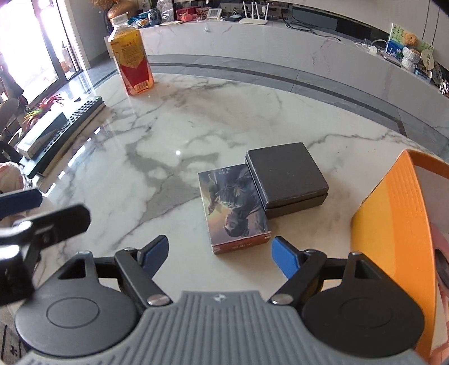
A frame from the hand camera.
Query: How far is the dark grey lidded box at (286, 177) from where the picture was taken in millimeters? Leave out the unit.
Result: 201
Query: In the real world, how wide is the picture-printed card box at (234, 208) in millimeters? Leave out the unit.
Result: 53
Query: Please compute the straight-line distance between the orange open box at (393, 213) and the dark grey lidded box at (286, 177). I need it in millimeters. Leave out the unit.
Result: 109
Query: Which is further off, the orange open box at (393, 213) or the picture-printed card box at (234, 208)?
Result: picture-printed card box
